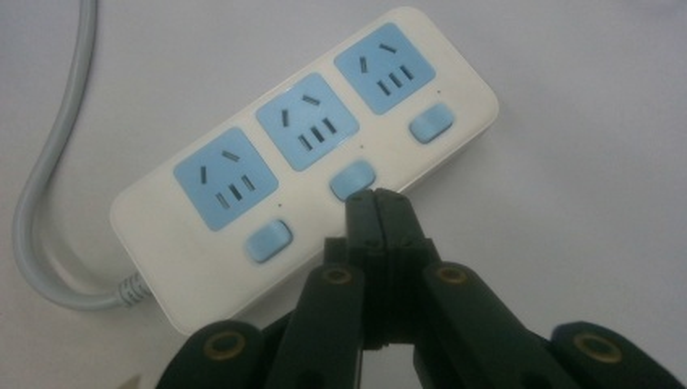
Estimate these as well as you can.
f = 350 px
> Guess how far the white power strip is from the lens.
0.145m.
